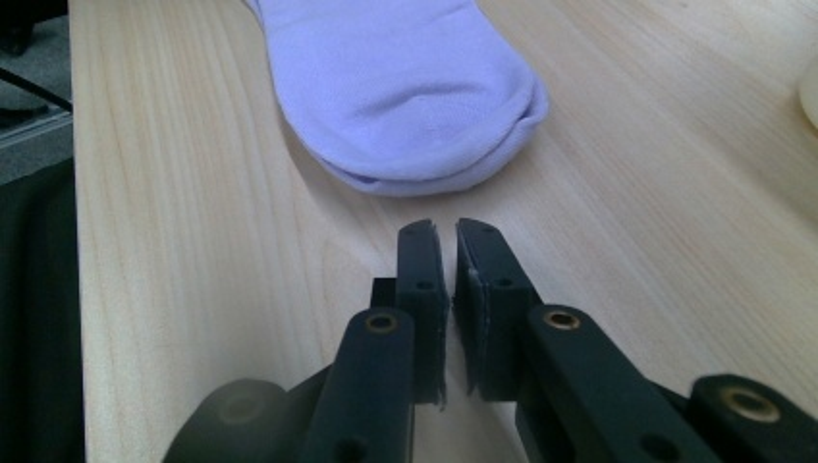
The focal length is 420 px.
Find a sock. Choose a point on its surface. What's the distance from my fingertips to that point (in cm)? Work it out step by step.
Where the fingertips would meet: pixel (441, 255), depth ≈ 11.2 cm
Sock: pixel (413, 99), depth ≈ 13.5 cm
Forward = object depth - fingertip depth = 13.5 - 11.2 = 2.3 cm
Right of the fingertips ≈ -0.7 cm
Down from the fingertips ≈ -4.9 cm
Total distance = √(forward² + right² + down²) = √(2.3² + (-0.7)² + (-4.9)²) = 5.5 cm
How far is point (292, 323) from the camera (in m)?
0.11
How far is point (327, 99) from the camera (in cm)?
13.8
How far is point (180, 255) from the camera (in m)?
0.12
